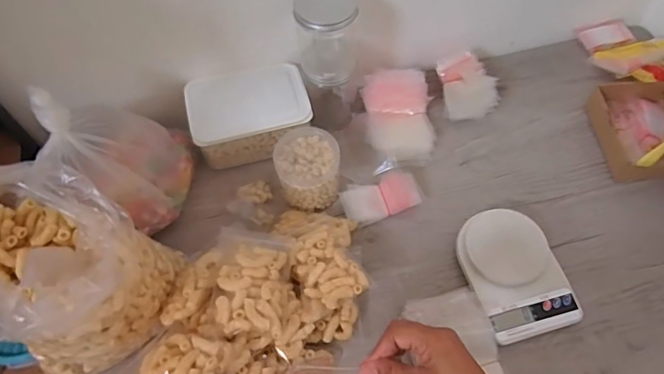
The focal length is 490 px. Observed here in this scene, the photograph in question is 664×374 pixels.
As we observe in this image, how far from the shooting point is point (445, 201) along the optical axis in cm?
76.5

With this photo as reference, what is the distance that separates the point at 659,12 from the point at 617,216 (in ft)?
1.416

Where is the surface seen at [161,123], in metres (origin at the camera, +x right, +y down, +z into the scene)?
(-0.266, -0.099, 0.765)

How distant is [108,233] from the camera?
1.692ft

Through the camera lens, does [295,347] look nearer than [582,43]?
Yes

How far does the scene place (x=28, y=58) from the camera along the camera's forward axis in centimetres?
66.5

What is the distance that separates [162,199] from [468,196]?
460 millimetres

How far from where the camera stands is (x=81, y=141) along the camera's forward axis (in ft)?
2.047

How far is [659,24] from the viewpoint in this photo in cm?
91.5

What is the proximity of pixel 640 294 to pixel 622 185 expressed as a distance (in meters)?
0.173

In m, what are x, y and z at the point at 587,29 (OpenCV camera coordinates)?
(0.469, -0.290, 0.904)

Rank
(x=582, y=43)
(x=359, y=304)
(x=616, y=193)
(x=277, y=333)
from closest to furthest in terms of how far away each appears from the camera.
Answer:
1. (x=277, y=333)
2. (x=359, y=304)
3. (x=616, y=193)
4. (x=582, y=43)

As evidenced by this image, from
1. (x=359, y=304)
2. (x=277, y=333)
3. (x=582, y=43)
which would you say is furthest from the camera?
(x=582, y=43)

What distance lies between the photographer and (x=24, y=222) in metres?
0.573

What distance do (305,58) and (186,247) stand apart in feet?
1.111

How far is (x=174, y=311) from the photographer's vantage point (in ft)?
1.916

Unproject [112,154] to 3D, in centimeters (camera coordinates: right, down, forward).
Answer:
(-29.0, -4.3, 64.9)

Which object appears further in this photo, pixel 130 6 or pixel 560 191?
pixel 560 191

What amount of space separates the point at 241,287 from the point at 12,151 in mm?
438

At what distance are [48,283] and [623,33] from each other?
0.973m

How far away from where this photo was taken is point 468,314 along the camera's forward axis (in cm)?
65.1

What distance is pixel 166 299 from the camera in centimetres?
61.4

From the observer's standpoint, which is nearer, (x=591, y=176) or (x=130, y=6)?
(x=130, y=6)
